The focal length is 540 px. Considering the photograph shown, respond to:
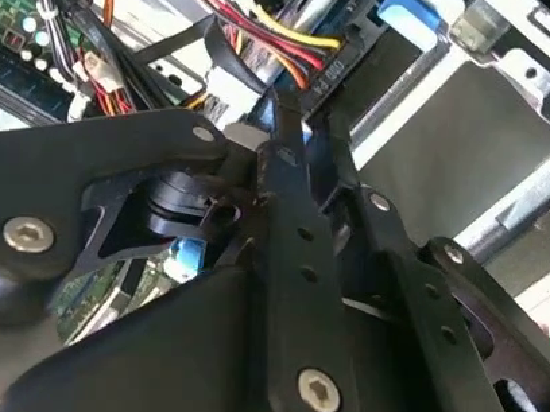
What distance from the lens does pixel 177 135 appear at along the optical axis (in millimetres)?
107

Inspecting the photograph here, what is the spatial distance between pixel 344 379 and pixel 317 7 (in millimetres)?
111

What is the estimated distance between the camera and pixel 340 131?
147mm

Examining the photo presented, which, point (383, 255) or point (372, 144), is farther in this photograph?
point (372, 144)

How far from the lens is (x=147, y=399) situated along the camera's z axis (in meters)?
0.063

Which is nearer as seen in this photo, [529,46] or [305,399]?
[305,399]

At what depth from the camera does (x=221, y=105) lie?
6.70 inches

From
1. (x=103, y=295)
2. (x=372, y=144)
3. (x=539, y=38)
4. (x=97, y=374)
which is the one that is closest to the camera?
(x=97, y=374)

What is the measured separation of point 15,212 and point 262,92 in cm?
9.8

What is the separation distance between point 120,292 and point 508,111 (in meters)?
0.220

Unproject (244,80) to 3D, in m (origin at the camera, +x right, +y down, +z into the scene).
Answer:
(-0.009, -0.038, 0.159)

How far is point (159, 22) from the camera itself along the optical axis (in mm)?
300

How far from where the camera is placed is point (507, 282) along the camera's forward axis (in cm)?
16.7

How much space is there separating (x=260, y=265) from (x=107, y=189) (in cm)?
2.9

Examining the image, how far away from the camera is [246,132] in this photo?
0.421ft

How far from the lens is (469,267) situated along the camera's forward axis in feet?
0.390

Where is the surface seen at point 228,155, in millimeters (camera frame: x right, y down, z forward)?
(-10, -11, 114)
